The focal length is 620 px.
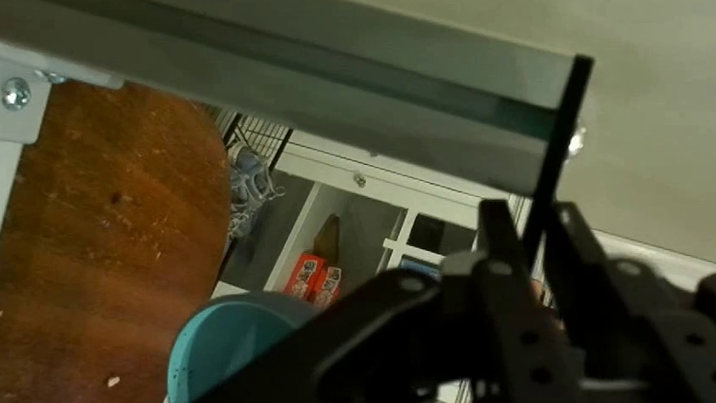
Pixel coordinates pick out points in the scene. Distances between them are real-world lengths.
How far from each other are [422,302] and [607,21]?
6.191 ft

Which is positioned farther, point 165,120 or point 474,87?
point 165,120

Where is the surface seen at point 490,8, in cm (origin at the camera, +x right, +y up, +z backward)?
(42.0, 61.1, -192.6)

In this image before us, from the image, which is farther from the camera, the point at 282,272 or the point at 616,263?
the point at 282,272

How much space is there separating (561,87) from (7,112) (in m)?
0.225

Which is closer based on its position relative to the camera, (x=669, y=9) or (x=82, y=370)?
(x=82, y=370)

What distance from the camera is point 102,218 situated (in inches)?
16.88

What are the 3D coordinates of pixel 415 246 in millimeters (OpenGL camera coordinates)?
(189, -144, -2021)

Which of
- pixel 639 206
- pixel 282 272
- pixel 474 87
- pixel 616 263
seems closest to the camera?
pixel 616 263

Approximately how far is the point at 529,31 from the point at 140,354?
1719 mm

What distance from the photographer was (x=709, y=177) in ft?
7.257

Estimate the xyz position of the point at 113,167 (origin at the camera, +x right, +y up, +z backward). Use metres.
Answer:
(-0.160, 0.023, -0.424)

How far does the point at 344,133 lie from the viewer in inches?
6.60

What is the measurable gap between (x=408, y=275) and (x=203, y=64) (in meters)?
0.091

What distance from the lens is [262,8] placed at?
167mm

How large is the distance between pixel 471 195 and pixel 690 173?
0.995 meters

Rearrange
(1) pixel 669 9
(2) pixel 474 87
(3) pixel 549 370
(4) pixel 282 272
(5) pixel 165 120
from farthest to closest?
(4) pixel 282 272, (1) pixel 669 9, (5) pixel 165 120, (2) pixel 474 87, (3) pixel 549 370

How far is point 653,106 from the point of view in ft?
6.551

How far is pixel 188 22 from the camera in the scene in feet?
0.582

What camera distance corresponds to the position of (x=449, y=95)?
0.160 metres

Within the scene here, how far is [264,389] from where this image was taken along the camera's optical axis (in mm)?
94

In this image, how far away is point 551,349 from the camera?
93mm

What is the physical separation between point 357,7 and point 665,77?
1.986m
